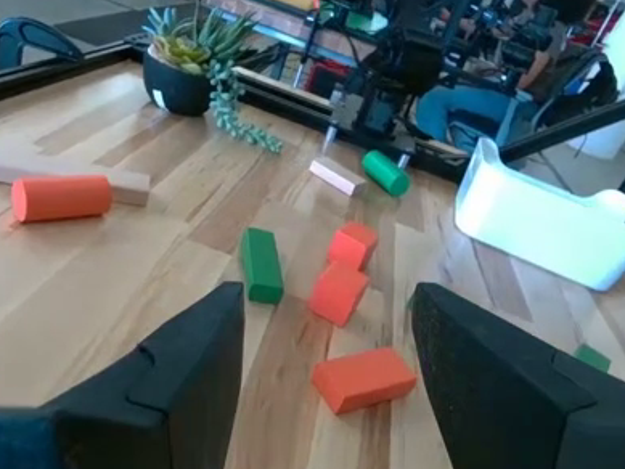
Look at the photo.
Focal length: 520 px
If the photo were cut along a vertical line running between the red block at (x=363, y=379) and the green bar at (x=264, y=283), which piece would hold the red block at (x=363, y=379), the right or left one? right
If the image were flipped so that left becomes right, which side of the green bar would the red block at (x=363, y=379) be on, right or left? left
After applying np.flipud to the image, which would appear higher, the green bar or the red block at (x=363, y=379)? the red block
